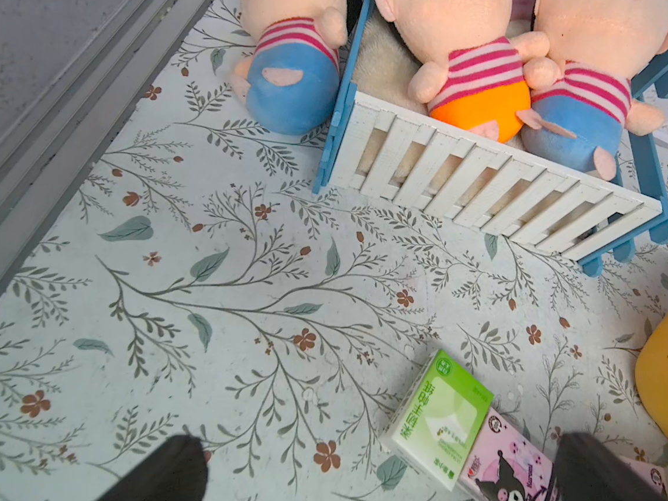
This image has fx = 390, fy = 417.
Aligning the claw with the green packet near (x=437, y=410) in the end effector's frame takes 3 centimetres to the right and 13 centimetres down.
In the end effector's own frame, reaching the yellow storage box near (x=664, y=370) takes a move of 24 centimetres to the right, 16 centimetres down and 19 centimetres forward.
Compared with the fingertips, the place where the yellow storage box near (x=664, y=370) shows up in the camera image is higher.
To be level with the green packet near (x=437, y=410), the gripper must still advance 12 centimetres.
